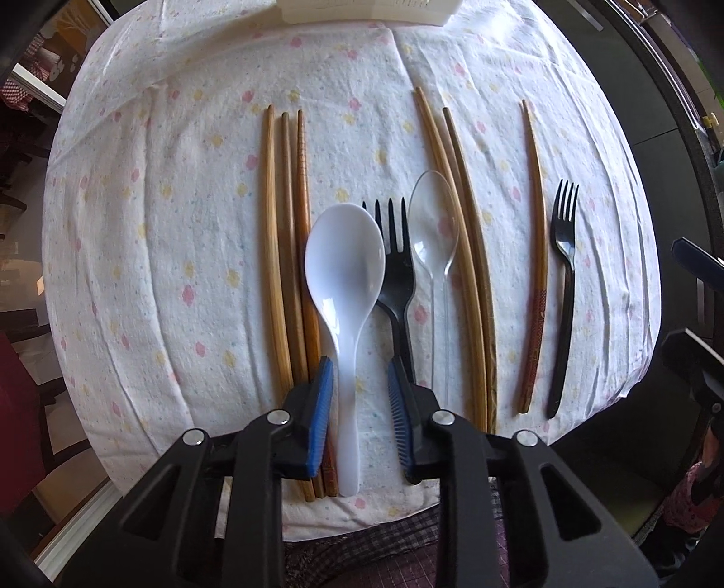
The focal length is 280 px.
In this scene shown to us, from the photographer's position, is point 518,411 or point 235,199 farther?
point 518,411

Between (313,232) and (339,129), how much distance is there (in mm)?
66

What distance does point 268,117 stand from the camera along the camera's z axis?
0.129 metres

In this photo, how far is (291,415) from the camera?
79 mm

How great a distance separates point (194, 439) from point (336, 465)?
0.104 metres

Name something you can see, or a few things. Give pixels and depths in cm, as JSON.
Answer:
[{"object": "table", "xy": [136, 272], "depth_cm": 12.5}, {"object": "white spoon", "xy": [345, 281], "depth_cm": 13.2}]

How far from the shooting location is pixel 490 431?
0.148 m

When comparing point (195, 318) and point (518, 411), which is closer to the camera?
point (195, 318)

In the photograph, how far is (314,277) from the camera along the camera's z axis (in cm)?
12.9

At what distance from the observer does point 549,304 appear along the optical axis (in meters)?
0.154

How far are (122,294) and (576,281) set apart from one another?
11.97 inches

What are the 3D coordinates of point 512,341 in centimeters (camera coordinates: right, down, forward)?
(9.4, 2.7, 15.1)

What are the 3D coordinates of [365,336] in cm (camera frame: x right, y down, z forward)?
(0.3, 2.0, 14.2)

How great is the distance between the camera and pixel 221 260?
13.2cm

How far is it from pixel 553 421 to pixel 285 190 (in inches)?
9.51

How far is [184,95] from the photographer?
121mm

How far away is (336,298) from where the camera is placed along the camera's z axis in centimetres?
13.2

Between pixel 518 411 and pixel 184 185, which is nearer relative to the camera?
pixel 184 185
